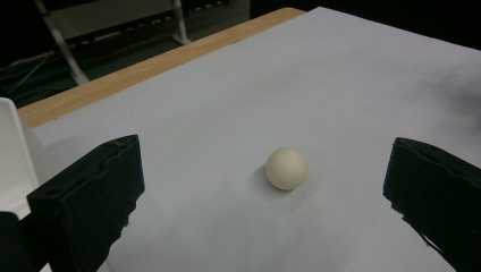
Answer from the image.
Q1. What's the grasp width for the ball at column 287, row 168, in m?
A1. Something like 0.040 metres.

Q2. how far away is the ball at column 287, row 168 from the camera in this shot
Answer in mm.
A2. Around 221 millimetres.

